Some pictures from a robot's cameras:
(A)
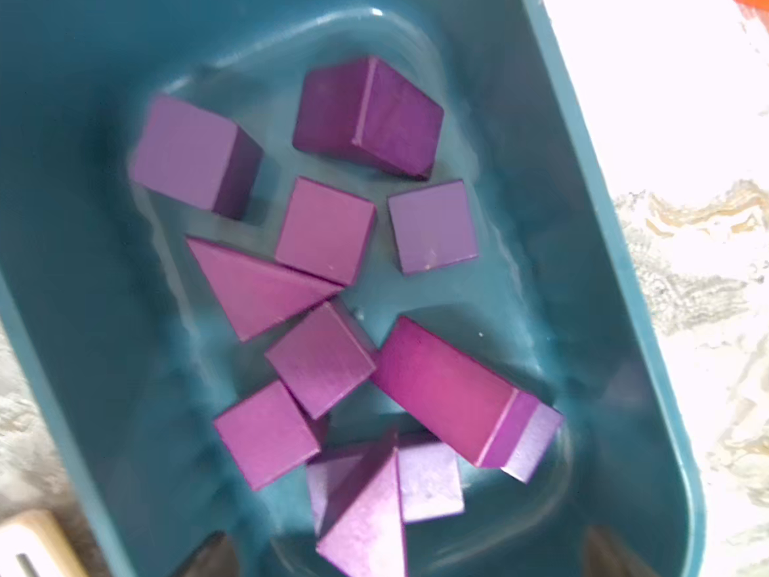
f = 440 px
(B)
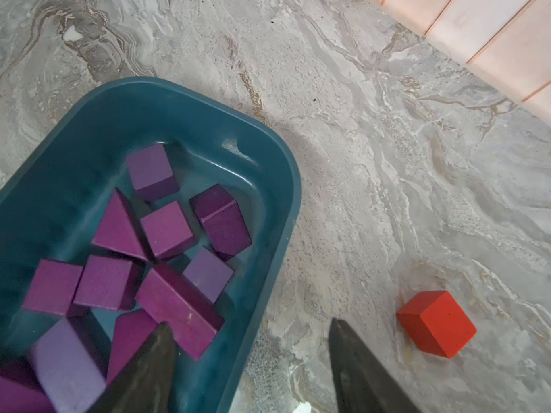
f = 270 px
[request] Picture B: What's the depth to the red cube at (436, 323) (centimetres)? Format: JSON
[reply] {"answer_cm": 18.6}
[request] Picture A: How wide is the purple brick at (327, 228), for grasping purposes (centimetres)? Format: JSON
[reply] {"answer_cm": 2.9}
